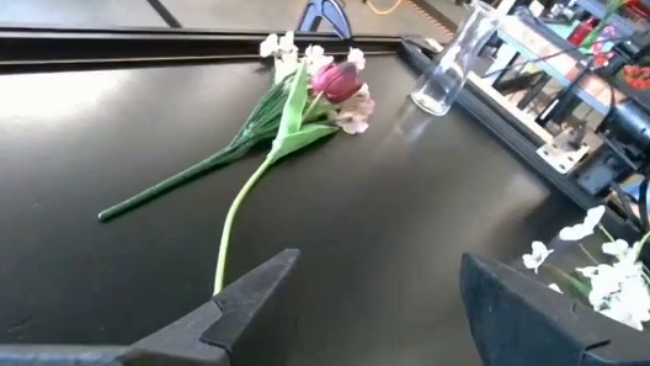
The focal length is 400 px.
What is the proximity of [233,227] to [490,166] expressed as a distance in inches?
14.27

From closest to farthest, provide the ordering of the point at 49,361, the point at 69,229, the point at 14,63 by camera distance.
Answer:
the point at 49,361 → the point at 69,229 → the point at 14,63

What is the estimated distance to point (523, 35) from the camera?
4.846 feet

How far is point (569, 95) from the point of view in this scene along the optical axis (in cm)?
139.4

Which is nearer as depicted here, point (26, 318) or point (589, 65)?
point (26, 318)

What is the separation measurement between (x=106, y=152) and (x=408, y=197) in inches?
10.02

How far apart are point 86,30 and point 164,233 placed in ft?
0.685

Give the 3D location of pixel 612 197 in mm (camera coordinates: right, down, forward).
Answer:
(422, 21, 556)

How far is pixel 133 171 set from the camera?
0.924ft

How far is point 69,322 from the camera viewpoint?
0.655 ft

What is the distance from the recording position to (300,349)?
233mm

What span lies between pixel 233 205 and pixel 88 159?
0.098 meters

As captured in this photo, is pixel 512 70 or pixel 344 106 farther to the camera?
pixel 512 70

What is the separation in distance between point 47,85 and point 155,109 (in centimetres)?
7.3

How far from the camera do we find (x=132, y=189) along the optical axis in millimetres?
270

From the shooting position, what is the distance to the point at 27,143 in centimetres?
26.6

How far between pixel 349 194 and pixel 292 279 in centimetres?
26.5

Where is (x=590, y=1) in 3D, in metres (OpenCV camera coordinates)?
(1.605, -1.095, 2.347)

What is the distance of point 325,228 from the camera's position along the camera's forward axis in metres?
0.313

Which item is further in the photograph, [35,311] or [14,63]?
[14,63]

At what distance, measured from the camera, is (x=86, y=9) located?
197.4 cm

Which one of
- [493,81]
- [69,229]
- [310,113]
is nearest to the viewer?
[69,229]

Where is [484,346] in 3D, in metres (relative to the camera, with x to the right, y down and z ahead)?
(0.037, 0.038, 0.088)
